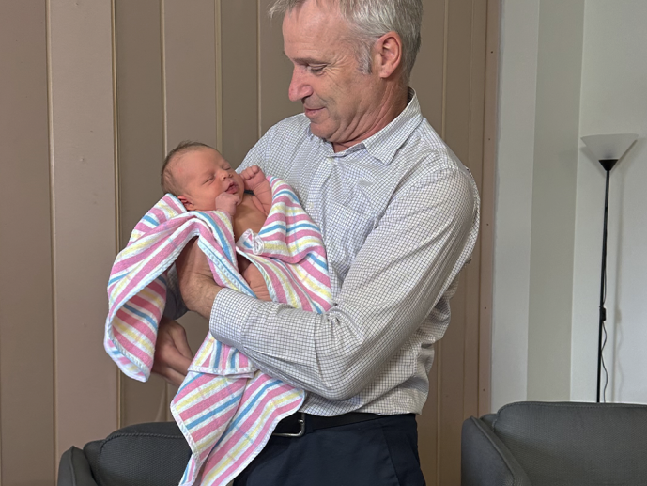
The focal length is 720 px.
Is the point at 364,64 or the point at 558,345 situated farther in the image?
the point at 558,345

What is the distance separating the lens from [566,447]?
196 centimetres

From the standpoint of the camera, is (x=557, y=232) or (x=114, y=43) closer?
(x=114, y=43)

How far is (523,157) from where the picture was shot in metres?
3.21

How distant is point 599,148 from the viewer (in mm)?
3179

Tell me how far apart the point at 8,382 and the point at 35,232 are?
39 cm

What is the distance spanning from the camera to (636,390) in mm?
3243

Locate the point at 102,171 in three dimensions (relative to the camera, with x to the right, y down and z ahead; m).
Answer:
(-0.60, -0.20, 1.97)

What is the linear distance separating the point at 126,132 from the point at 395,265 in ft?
3.71

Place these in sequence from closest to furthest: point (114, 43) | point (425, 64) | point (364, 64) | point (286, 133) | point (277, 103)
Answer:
1. point (364, 64)
2. point (286, 133)
3. point (114, 43)
4. point (277, 103)
5. point (425, 64)

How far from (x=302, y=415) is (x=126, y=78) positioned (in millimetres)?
1173

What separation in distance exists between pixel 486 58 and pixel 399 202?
84.1 inches

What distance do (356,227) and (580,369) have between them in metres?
2.52

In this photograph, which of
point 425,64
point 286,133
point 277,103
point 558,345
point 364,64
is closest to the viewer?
point 364,64

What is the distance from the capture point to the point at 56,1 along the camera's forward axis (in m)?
1.88

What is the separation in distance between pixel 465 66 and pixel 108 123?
1.67 metres

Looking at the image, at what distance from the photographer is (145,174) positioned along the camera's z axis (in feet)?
6.83

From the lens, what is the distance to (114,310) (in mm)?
1275

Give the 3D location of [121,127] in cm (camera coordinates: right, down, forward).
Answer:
(-57, -32, 202)

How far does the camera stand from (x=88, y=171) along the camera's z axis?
1947 millimetres

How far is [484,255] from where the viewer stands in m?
3.22

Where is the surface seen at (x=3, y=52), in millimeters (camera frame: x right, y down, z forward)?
(-796, -474, 1794)
